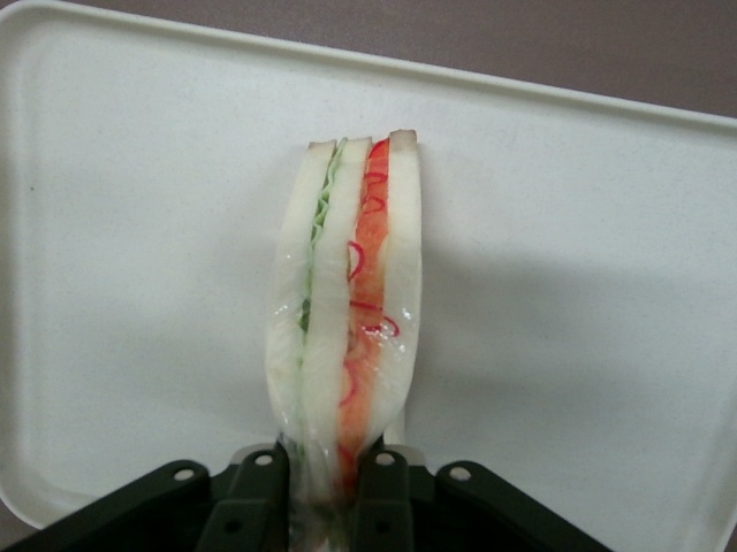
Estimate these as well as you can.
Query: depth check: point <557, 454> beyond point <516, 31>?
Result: yes
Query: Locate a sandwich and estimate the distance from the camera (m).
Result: <347, 299>, 0.130 meters
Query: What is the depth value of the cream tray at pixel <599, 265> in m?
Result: 0.203 meters
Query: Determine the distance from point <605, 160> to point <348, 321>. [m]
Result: 0.141 meters
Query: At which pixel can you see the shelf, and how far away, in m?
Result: I don't see any shelf in this image.
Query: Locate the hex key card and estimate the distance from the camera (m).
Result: I can't spot any hex key card.
